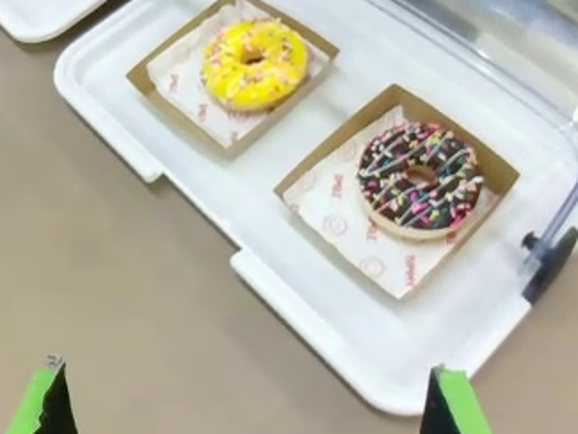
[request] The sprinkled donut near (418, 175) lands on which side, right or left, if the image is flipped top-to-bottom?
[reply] right
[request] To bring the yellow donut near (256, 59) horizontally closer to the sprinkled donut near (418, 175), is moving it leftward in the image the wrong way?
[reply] yes
